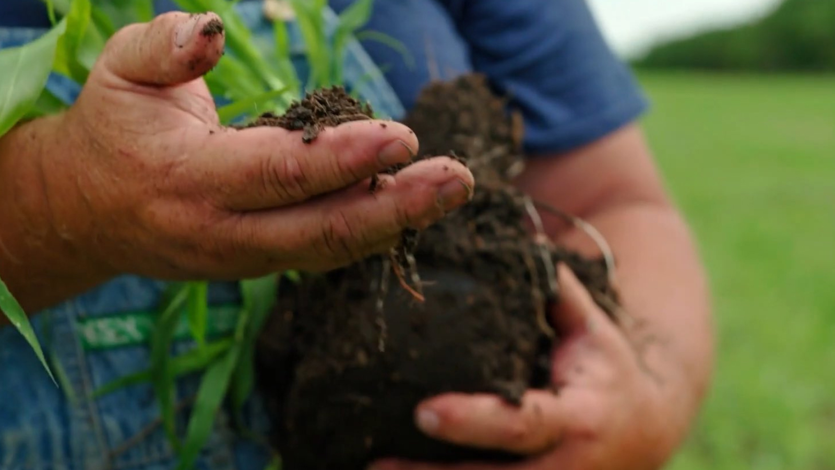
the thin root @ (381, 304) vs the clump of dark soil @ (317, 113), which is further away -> The thin root
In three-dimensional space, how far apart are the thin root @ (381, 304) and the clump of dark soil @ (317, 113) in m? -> Approx. 0.150 meters
